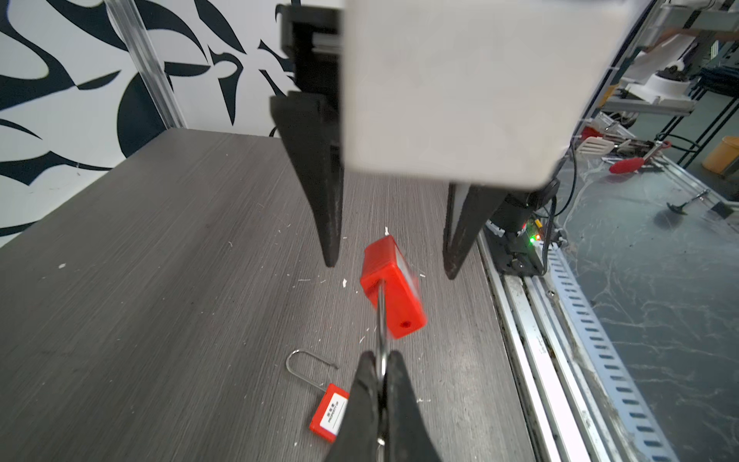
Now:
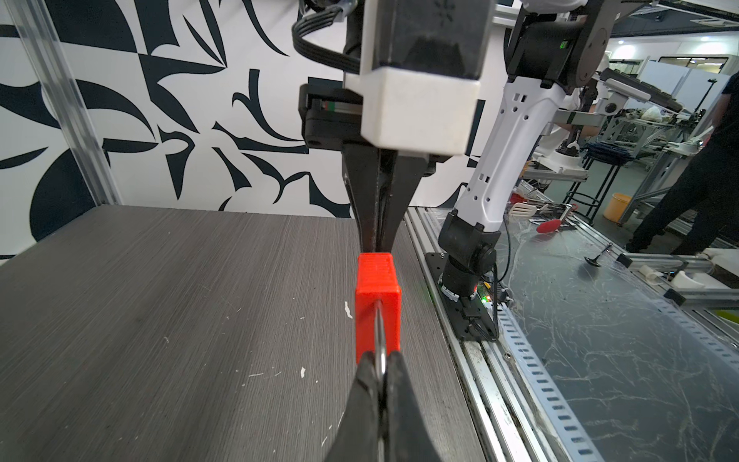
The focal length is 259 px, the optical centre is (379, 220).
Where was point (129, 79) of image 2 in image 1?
out of view
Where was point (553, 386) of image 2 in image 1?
[599, 327]
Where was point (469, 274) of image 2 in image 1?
[521, 209]
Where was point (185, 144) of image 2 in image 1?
[234, 67]
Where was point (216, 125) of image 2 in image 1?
[261, 44]
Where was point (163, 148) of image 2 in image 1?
[215, 71]
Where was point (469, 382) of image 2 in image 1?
[506, 312]
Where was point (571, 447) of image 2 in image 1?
[608, 383]
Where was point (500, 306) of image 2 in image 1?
[551, 246]
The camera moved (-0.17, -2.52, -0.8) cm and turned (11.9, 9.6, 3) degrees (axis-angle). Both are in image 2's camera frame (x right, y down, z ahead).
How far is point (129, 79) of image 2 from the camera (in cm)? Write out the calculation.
Match in image 1: out of view, so can't triangulate
Depth by eye ≈ 53.0 cm
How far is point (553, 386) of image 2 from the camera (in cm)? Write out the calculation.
Match in image 1: (599, 327)
Lens distortion: small, but non-square pixels can throw off triangulation
Depth by eye ≈ 35.8 cm
